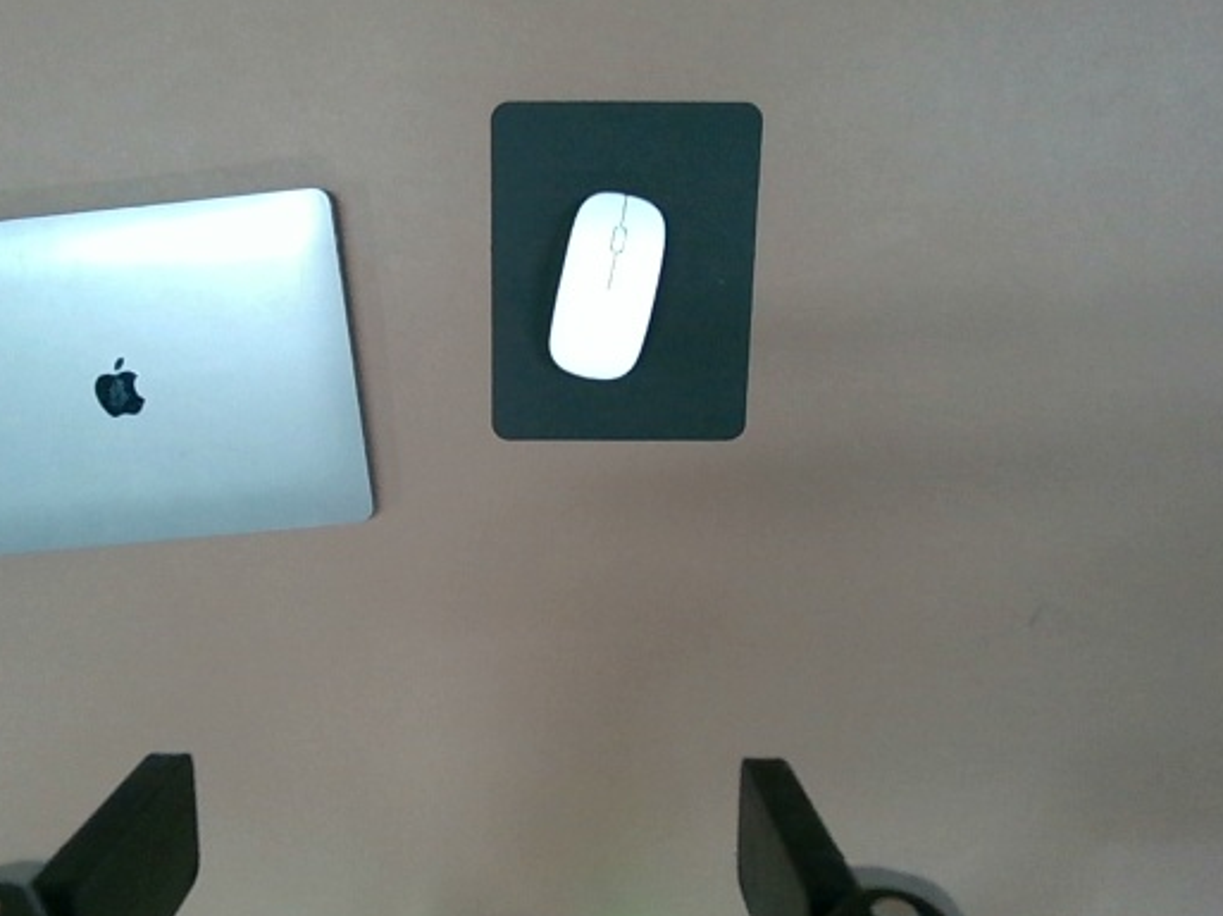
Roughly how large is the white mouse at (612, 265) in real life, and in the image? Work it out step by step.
True size ≈ 11.2 cm
Edge pixels: (587, 378), (628, 197)
Size in the image = √((628 - 587)² + (378 - 197)²) = 186 px
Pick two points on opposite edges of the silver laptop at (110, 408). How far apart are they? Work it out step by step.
True size ≈ 21.1 cm
Edge pixels: (90, 214), (125, 541)
Size in the image = √((125 - 90)² + (541 - 214)²) = 329 px
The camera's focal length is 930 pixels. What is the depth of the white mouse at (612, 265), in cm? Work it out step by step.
Depth = focal length × true size / size in the image = 930 × 11.2 / 186 = 56.0 cm
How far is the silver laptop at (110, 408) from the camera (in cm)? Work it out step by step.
Depth = focal length × true size / size in the image = 930 × 21.1 / 329 = 59.6 cm
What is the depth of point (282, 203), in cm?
55.8
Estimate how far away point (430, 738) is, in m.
0.658
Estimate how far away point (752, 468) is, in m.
0.612
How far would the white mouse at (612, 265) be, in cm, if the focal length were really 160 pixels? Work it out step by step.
Depth = focal length × true size / size in the image = 160 × 11.2 / 186 = 9.6 cm
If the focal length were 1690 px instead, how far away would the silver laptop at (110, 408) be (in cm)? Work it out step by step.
Depth = focal length × true size / size in the image = 1690 × 21.1 / 329 = 108.4 cm
